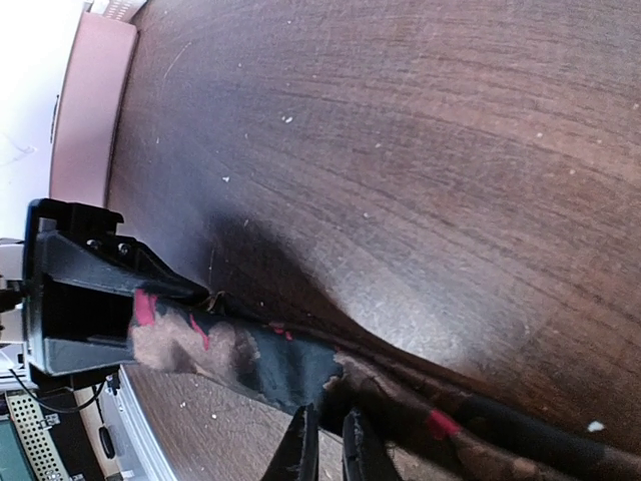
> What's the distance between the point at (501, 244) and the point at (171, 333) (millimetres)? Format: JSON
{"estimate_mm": 104}
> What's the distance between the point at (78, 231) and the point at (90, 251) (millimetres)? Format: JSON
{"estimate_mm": 46}
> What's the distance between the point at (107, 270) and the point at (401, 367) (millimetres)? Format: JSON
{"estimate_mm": 121}
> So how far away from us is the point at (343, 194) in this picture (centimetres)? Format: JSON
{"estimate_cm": 10.1}
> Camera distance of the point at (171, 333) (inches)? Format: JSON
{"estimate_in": 4.2}
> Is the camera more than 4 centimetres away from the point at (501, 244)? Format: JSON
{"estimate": true}
